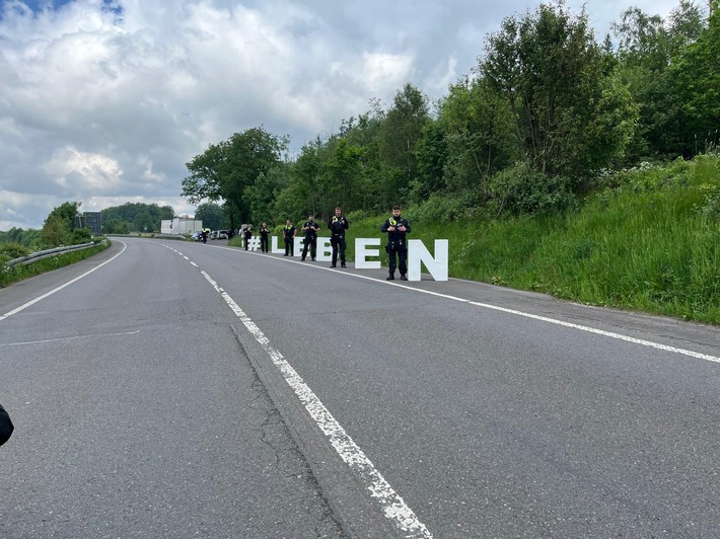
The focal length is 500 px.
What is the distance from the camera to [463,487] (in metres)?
2.69

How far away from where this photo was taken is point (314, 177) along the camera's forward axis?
43219 millimetres

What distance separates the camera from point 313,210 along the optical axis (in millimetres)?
45406

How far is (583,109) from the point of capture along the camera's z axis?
47.6 feet

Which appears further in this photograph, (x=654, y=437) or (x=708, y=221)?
(x=708, y=221)

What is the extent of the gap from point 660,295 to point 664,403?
4.91 meters

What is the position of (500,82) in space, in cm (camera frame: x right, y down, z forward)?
(445, -592, 1589)

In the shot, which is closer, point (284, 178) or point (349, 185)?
point (349, 185)

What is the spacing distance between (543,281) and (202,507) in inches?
371

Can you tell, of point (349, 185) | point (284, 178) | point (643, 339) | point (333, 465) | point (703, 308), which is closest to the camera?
point (333, 465)

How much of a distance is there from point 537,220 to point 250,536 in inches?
525

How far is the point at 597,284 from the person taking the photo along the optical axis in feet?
29.9

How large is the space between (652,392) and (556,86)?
1285 centimetres

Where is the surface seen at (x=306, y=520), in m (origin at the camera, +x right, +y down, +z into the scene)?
(-0.26, 1.22, 2.44)

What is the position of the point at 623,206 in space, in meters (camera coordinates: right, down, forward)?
(6.12, -1.47, 11.67)

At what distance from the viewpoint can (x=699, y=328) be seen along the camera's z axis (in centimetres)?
637

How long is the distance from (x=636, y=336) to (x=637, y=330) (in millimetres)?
404

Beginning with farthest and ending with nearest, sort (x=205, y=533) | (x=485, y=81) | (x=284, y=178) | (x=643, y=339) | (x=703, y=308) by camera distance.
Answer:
(x=284, y=178) → (x=485, y=81) → (x=703, y=308) → (x=643, y=339) → (x=205, y=533)

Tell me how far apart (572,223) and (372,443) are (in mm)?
10929

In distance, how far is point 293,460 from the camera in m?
3.06

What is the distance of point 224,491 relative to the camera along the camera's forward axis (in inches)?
108

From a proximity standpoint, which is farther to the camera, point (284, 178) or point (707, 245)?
point (284, 178)

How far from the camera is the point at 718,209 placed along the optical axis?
9164 mm
